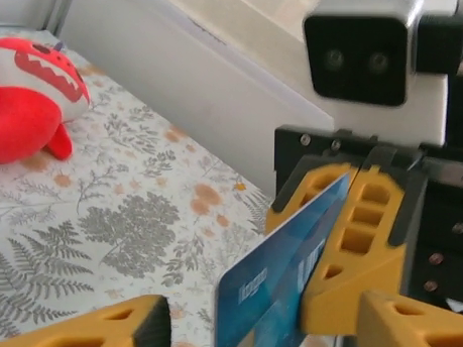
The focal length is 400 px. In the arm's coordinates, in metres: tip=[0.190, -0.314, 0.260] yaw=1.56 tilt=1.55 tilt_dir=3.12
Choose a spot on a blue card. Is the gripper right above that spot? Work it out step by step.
Blue card: at (256, 335)
Going straight down, the gripper lands at: (258, 317)
Error right in the picture ≈ 0.004 m
Error up in the picture ≈ 0.001 m
Picture right, in the arm's axes = (cos(yaw), sin(yaw)) = (cos(1.56), sin(1.56)) = (0.011, 1.000)
Picture up, in the arm's axes = (-sin(yaw), cos(yaw)) = (-1.000, 0.011)
Move = error right · picture right + error up · picture up = 0.004 · (0.011, 1.000) + 0.001 · (-1.000, 0.011) = (-0.001, 0.004) m
Target = tip + move = (0.190, -0.314) + (-0.001, 0.004) = (0.189, -0.310) m
Distance to move = √((-0.001)² + 0.004²) = 0.004 m
Lined up (within 0.02 m)? 0.004 < 0.02, so yes
